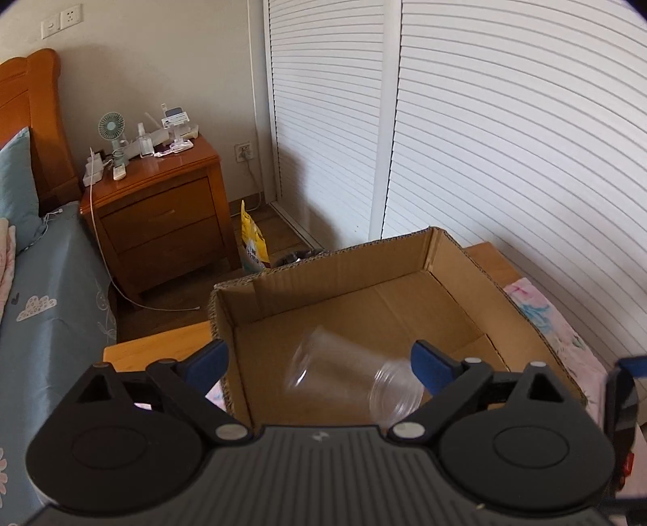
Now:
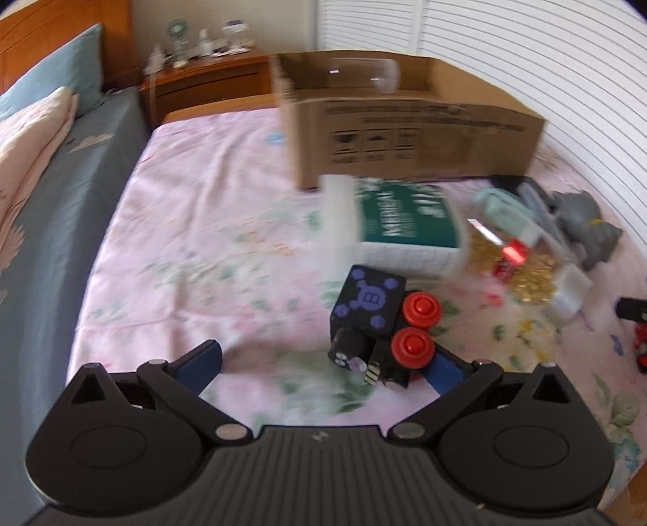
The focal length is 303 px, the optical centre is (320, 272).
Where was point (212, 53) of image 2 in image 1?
[154, 152]
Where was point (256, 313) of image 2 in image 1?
out of view
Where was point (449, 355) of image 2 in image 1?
on the gripper
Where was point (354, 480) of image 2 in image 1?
on the gripper
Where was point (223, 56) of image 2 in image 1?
[166, 156]
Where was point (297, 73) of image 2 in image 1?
[254, 296]
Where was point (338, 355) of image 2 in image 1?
out of view
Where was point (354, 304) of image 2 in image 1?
out of view
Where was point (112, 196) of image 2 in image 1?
hidden
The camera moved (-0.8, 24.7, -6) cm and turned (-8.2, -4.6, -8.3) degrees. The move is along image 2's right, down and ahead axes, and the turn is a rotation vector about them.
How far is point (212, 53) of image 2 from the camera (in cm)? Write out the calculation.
Match in image 1: (154, 152)
Lens distortion: too large to triangulate
Depth: about 93.3 cm
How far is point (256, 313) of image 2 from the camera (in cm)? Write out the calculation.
Match in image 1: out of view, so can't triangulate
Depth: about 16.5 cm
